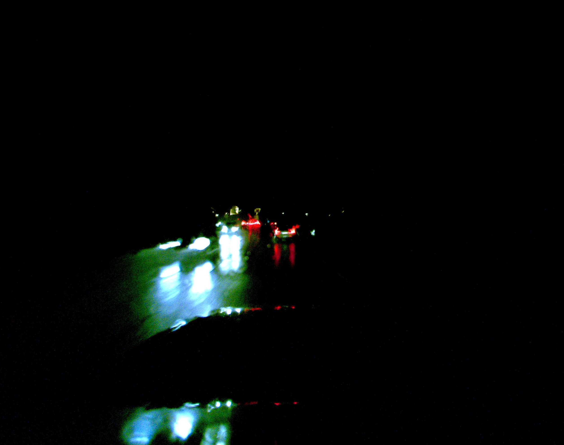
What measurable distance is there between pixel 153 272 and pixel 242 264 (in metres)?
3.00

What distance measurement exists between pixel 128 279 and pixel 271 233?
12.2m

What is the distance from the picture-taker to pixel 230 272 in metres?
6.86

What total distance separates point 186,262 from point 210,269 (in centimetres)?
421

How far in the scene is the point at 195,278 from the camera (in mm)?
6389

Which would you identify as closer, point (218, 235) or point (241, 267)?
point (241, 267)

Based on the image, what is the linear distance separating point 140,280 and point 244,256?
4817mm

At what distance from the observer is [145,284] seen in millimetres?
5831

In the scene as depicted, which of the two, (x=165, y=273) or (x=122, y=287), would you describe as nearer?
(x=122, y=287)

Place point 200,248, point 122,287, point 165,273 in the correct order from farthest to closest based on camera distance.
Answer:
point 200,248
point 165,273
point 122,287

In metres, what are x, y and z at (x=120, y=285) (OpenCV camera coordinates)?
(-4.24, 1.64, 5.77)

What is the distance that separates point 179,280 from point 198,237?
206 inches

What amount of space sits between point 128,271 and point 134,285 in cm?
256

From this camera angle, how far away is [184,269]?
427 inches

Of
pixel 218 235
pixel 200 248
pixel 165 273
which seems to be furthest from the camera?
pixel 218 235

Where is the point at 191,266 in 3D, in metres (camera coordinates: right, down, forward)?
(-4.52, 2.18, 10.86)

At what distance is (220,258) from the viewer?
989cm

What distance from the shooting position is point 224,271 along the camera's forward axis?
23.5 feet

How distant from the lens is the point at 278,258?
59.1ft

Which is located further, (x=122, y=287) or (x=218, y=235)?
(x=218, y=235)

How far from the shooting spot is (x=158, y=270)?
24.7 feet

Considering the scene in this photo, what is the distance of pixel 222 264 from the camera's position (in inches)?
337

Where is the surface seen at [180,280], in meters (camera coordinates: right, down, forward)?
(-2.83, 1.61, 6.10)
